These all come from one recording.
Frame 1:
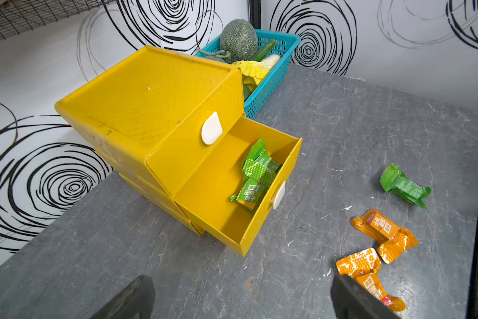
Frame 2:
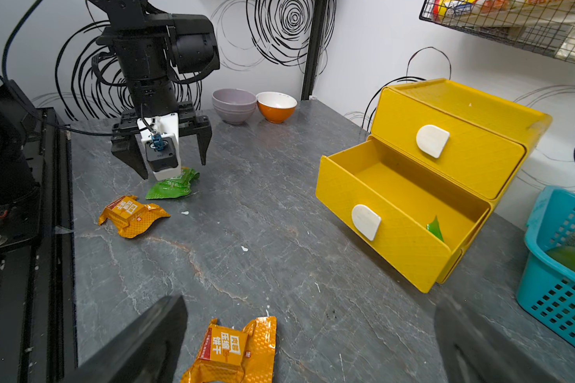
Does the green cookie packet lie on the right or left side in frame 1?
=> right
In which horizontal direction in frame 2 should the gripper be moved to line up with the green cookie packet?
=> left
